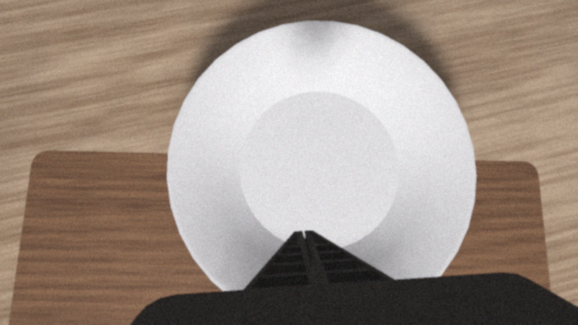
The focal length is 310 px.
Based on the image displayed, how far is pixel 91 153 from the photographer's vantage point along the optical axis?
0.708ft

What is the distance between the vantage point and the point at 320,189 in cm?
21.5

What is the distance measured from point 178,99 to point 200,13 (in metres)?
0.069

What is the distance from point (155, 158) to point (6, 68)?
5.01 inches

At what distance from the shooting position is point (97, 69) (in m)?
0.225

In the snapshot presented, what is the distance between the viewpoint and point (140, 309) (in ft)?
0.664

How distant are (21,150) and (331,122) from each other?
218 mm

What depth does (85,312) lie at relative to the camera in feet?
0.658

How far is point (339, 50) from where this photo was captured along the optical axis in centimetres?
21.7

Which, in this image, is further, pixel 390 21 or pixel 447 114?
pixel 390 21

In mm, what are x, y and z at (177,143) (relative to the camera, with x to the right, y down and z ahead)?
(-71, -12, 196)

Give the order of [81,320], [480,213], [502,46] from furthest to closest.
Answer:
1. [502,46]
2. [480,213]
3. [81,320]

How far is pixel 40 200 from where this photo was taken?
210 mm

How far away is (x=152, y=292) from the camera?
8.04 inches

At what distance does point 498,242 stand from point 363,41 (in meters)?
0.171

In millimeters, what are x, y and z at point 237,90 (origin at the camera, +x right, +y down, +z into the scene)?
(-35, -49, 213)

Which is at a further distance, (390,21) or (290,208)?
(390,21)
